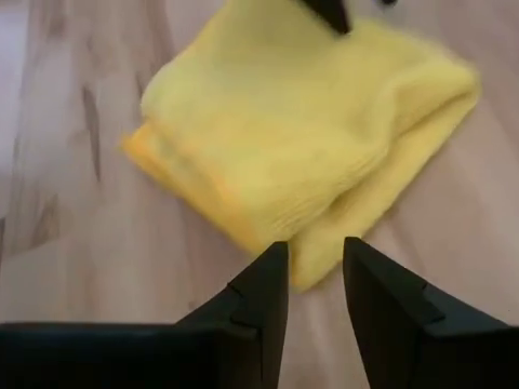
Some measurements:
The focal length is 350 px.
Compute the x-y correction (end-effector frame, no approach) needed to point the gripper at the yellow cloth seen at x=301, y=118. I need it in millimetres. Return JSON. Use signs: + is right and up.
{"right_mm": -3, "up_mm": 34}

How far to go forward till I'm level with the yellow cloth? I need it in millimetres. Return JSON.
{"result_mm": 80}

